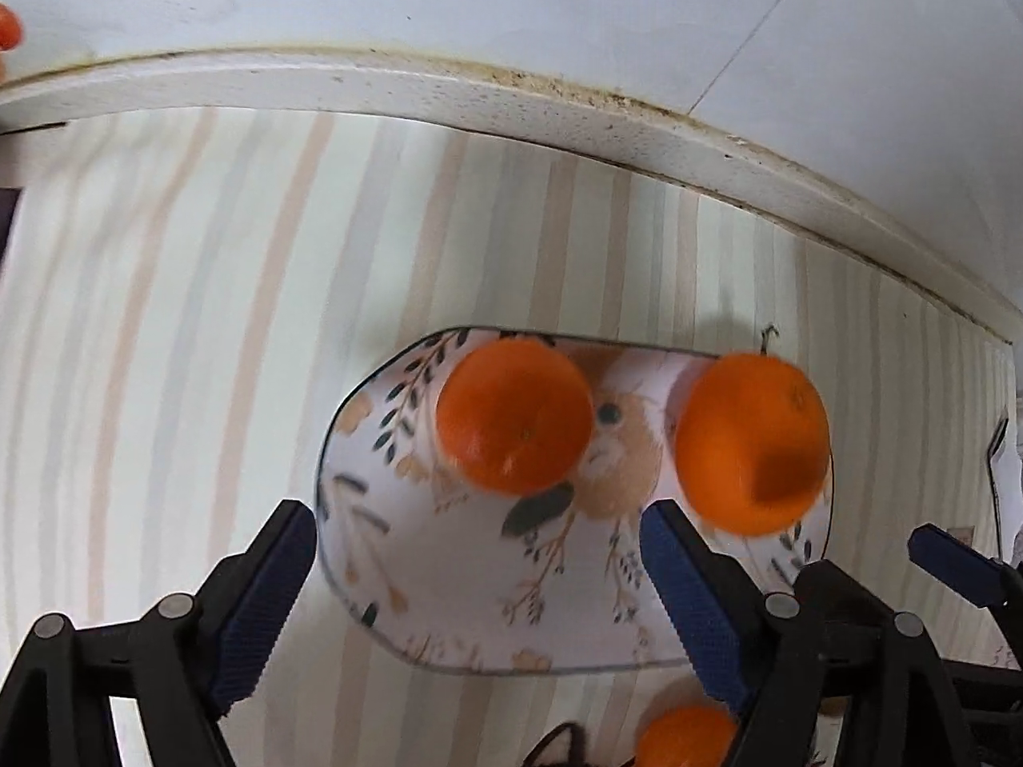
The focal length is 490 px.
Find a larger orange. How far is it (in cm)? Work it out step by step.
Location: (513, 407)
Edges: (480, 486), (549, 347)
Span in the image = sqrt((549 - 480)**2 + (486 - 347)**2) = 155 px
Physical span ~ 6.1 cm
Distance = focal length * physical span / span in the image = 490 * 6.1 / 155 = 19.3 cm
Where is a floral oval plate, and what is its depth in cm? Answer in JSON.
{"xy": [469, 581], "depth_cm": 22.0}
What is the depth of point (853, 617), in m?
0.09
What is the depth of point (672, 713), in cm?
21.2
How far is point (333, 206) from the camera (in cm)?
24.9
